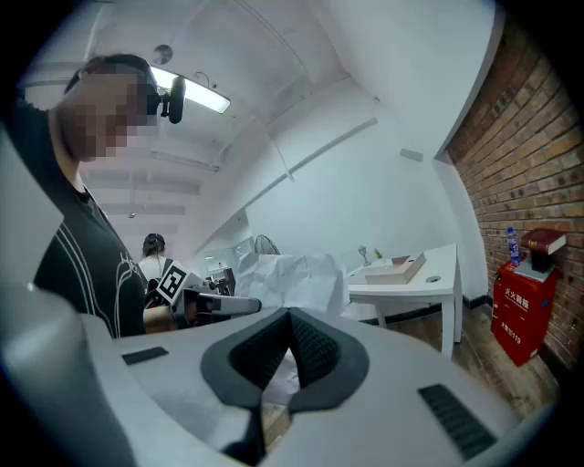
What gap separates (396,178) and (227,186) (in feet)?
8.68

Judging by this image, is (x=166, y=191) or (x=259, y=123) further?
(x=166, y=191)

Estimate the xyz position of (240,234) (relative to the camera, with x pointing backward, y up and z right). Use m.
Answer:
(-3.691, 0.028, -1.452)

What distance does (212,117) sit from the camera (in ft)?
4.99

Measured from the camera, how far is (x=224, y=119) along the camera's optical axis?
1633 millimetres

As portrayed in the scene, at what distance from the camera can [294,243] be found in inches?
69.30

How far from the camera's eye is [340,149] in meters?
1.34

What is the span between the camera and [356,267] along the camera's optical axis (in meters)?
1.36

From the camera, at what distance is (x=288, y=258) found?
23.2 centimetres

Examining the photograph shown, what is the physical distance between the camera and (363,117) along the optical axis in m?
1.11

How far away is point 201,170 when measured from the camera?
2577mm

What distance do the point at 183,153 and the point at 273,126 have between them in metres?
1.70

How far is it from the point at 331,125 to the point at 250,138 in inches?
56.14

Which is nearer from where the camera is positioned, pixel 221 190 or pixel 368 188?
pixel 368 188

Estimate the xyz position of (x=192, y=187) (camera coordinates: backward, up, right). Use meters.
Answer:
(-3.015, 1.259, -2.585)

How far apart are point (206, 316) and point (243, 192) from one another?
2.27 metres

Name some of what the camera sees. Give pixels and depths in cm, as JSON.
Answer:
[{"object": "paper", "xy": [297, 278], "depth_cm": 22.0}]

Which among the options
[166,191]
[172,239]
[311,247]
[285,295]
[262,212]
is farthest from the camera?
[172,239]
